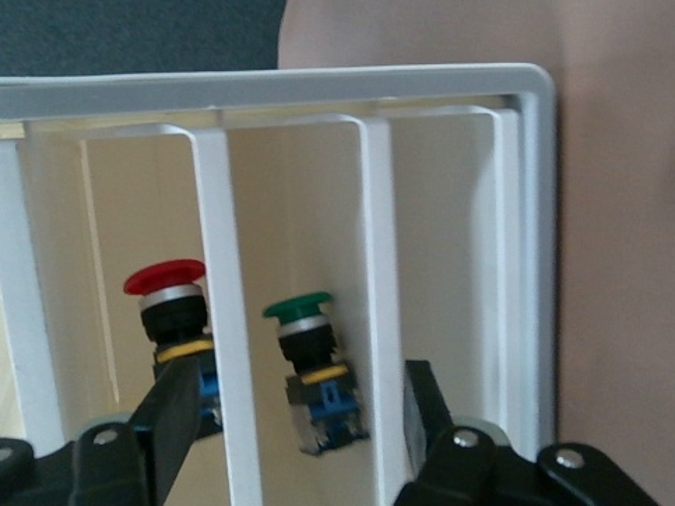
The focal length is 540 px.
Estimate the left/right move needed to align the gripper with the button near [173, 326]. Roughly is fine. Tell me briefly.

Probably 0.07 metres to the left.

